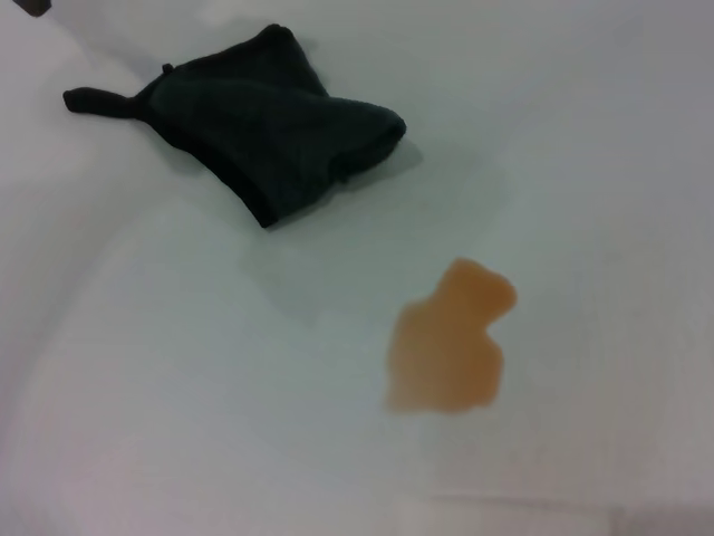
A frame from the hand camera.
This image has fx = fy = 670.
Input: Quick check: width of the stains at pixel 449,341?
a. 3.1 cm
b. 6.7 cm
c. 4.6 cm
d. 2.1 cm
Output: c
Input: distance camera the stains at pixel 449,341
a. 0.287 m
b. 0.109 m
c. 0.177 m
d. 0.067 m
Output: a
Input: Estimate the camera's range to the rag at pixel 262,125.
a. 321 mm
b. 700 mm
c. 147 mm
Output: a
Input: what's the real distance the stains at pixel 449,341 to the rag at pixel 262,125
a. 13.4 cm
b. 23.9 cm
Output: a
